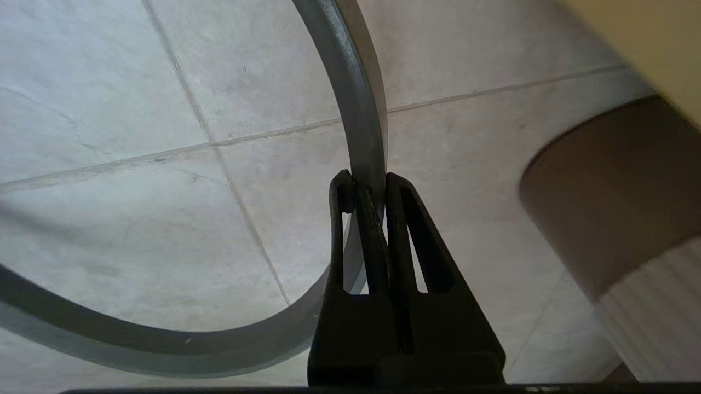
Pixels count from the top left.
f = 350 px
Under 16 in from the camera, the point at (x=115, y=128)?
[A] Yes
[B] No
A
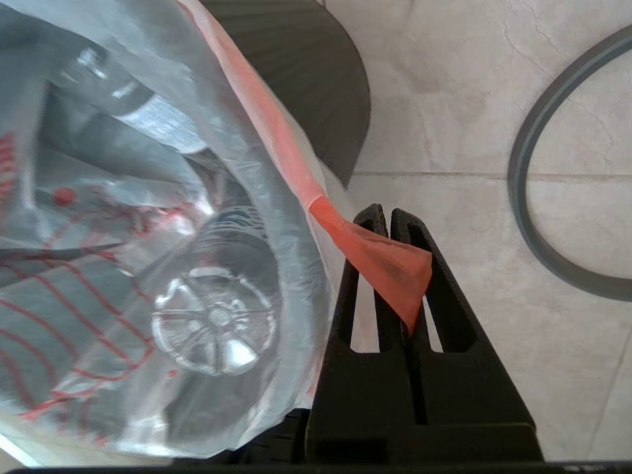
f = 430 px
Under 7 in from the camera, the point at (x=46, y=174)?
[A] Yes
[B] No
B
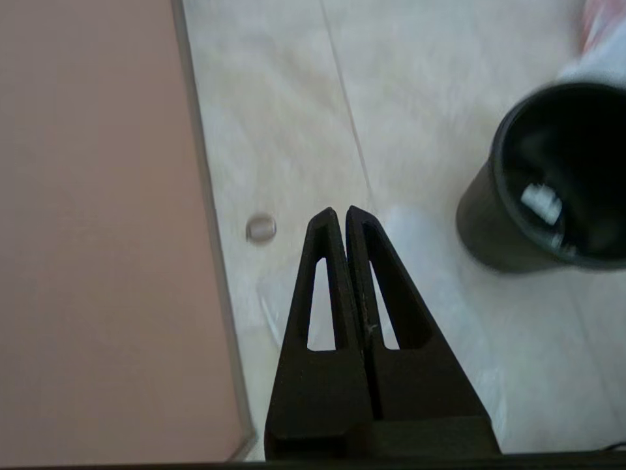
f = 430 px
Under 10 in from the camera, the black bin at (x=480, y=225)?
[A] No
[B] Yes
A
